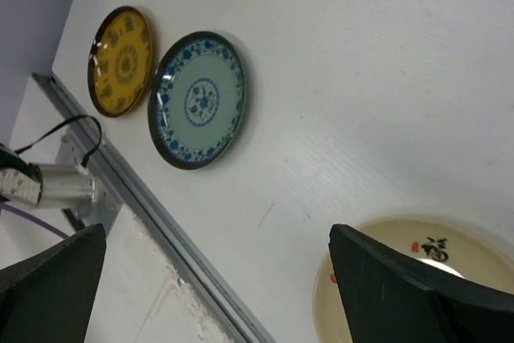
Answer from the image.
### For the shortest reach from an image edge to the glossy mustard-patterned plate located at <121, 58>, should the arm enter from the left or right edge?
left

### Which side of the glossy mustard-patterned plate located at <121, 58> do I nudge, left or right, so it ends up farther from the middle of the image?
right

